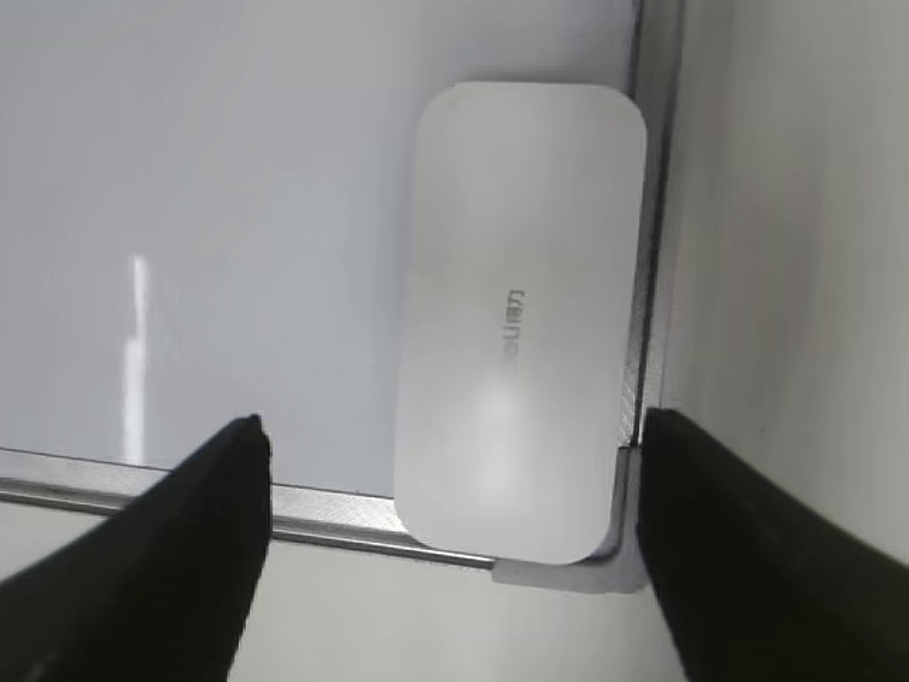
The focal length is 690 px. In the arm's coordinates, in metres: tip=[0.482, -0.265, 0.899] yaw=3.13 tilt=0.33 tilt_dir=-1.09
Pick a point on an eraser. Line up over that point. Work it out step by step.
Eraser: pixel (516, 320)
Spot straight below the gripper: (489, 365)
Error right in the picture ≈ 0.008 m
Error up in the picture ≈ 0.013 m
Picture right, in the arm's axes = (cos(yaw), sin(yaw)) = (cos(3.13), sin(3.13)) = (-1.000, 0.012)
Picture up, in the arm's axes = (-sin(yaw), cos(yaw)) = (-0.012, -1.000)
Move = error right × picture right + error up × picture up = 0.008 × (-1.000, 0.012) + 0.013 × (-0.012, -1.000) = (-0.008, -0.013) m
Target = tip + move = (0.482, -0.265) + (-0.008, -0.013) = (0.474, -0.278) m
Length of the move = √((-0.008)² + (-0.013)²) = 0.015 m
Lined up before the move (within 0.02 m)? 0.015 < 0.02, so yes
